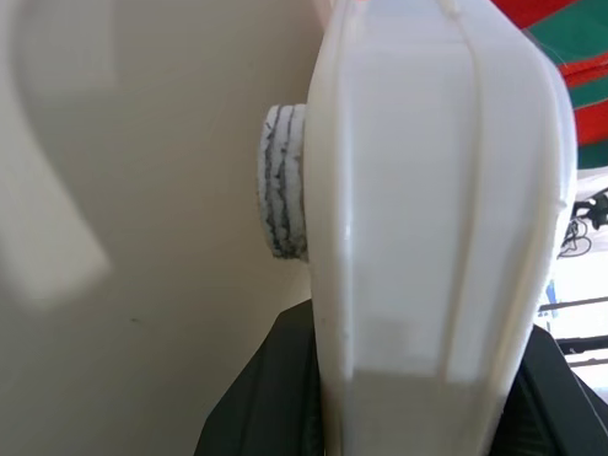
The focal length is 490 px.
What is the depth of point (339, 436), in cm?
7.1
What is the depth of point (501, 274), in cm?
5.8
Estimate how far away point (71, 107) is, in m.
0.074
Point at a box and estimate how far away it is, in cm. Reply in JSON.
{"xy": [432, 230], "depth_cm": 5.7}
